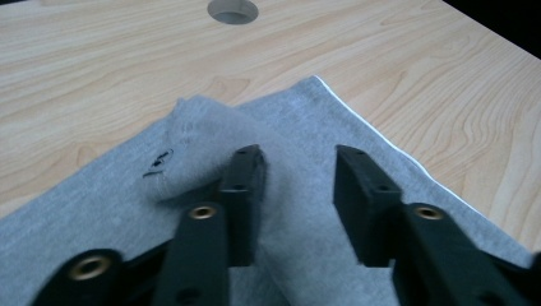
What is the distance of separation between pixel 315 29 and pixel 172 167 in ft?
0.707

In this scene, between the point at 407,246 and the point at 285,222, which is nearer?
the point at 407,246

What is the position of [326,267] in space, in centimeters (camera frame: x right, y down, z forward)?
(2.7, 5.6, 13.5)

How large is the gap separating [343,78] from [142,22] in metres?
0.185

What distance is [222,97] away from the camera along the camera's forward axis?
8.22 inches

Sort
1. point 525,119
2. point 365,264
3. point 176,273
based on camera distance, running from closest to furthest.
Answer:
point 176,273 < point 365,264 < point 525,119

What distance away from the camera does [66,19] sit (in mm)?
232

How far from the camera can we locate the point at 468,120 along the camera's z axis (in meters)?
0.232

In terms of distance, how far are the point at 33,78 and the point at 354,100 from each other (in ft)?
0.781

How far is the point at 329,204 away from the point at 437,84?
0.173 m

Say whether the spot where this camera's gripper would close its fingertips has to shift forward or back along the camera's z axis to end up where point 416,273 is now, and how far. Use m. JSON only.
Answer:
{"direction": "back", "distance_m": 0.053}

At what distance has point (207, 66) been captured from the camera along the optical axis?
0.737 ft

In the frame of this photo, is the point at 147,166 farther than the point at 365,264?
Yes

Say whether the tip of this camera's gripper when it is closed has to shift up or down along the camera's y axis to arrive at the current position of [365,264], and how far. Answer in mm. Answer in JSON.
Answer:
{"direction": "down", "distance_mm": 24}

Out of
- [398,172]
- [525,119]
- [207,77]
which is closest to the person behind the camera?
[398,172]

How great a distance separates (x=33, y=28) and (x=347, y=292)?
0.967ft

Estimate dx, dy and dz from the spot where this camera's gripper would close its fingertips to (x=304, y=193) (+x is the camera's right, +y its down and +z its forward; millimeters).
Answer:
(10, 16, 51)

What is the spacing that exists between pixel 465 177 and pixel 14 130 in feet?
0.991

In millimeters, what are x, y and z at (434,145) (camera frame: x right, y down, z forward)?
(125, -6, 211)

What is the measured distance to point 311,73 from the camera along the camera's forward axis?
0.779ft

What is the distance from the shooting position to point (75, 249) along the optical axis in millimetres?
140

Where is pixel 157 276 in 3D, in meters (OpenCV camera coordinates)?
(-0.026, 0.028, 0.063)

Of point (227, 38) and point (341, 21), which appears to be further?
point (341, 21)

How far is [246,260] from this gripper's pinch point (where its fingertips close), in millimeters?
46

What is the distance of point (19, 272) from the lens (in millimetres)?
131

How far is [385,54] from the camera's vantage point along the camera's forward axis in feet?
0.877

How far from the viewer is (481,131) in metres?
0.227
